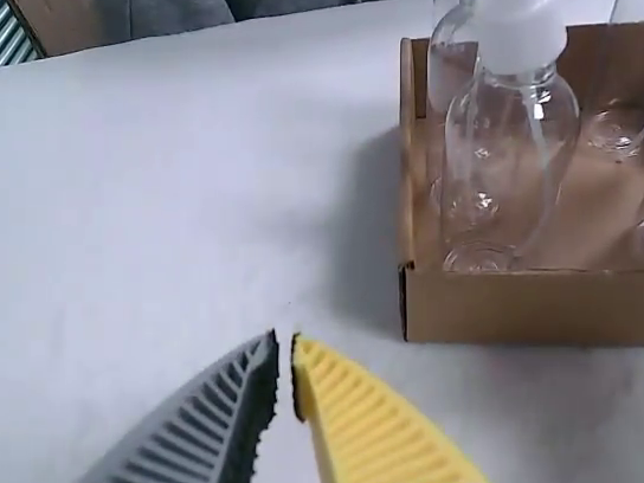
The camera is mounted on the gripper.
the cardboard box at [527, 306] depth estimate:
7.3 inches
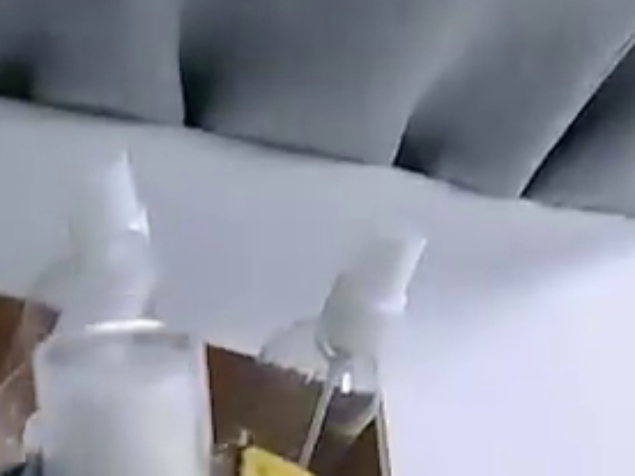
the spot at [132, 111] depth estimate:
19.1 inches
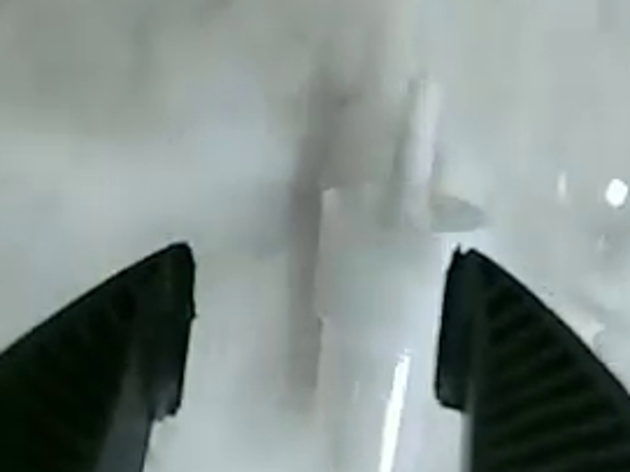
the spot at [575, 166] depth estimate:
6.2 inches
